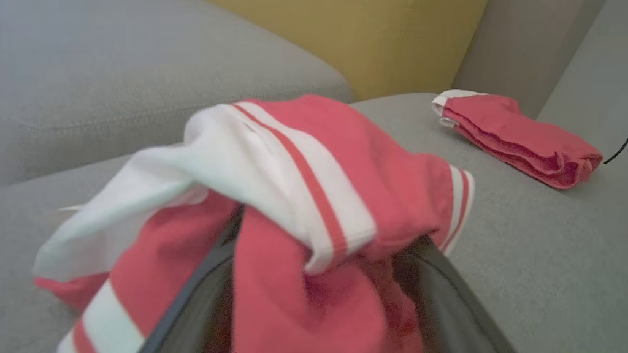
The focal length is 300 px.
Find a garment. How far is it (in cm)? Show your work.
Position in the image: (530, 144)
Opposite edges: (442, 93), (588, 176)
Apparent size = √((588 − 442)² + (176 − 93)²) = 168 px
Actual size ≈ 16.9 cm
Depth = focal length × actual size / apparent size = 300 × 16.9 / 168 = 30.2 cm
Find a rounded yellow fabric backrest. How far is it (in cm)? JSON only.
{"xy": [378, 6], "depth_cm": 56.8}
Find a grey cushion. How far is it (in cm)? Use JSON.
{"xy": [118, 54], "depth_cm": 41.7}
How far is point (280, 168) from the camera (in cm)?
8.3
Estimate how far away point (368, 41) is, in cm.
60.3
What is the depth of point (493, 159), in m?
0.32
